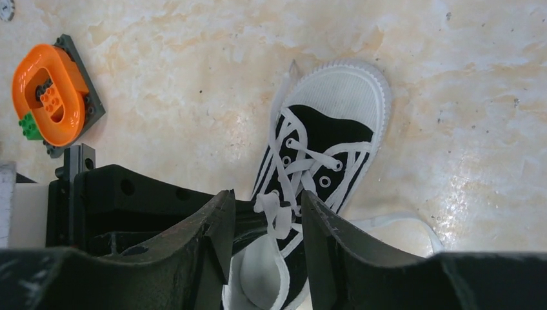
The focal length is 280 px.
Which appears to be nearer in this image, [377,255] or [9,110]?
[377,255]

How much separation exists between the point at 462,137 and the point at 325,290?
20.5 centimetres

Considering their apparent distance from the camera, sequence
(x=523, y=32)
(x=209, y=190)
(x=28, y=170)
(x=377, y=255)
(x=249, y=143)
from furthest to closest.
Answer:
(x=28, y=170) → (x=209, y=190) → (x=249, y=143) → (x=523, y=32) → (x=377, y=255)

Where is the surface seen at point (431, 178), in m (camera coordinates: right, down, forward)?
(0.134, 0.018, 0.235)

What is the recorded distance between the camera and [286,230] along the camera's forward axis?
0.629 ft

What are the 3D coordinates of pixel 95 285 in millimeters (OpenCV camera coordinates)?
(-25, 18, 38)

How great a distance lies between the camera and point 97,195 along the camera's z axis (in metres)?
0.115

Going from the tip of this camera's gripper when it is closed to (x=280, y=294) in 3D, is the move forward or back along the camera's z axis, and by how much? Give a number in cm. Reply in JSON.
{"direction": "forward", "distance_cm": 6.1}

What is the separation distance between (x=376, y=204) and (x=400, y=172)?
0.116 feet

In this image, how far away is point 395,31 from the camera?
23.7 centimetres

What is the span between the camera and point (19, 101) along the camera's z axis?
1.316 ft

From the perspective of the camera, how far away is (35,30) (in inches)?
16.44

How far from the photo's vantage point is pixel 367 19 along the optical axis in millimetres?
244

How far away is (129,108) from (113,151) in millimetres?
66

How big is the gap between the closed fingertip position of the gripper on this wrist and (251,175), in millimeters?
151

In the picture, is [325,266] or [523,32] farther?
[523,32]

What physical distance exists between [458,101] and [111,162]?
0.404 meters

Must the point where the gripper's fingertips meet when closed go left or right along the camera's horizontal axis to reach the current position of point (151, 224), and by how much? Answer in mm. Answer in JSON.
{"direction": "left", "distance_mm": 54}

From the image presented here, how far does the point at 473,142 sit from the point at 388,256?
0.680ft

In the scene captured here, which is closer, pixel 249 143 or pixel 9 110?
pixel 249 143

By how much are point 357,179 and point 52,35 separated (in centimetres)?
47.2

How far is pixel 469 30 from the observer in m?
0.217

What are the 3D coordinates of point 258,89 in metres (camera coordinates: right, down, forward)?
(-0.015, -0.069, 0.288)

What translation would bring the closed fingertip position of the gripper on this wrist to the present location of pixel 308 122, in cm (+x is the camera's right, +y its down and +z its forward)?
(3.2, -4.8, 7.8)

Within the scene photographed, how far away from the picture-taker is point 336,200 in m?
0.213

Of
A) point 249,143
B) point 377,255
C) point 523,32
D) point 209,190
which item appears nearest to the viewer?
point 377,255

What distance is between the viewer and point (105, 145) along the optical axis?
14.94 inches
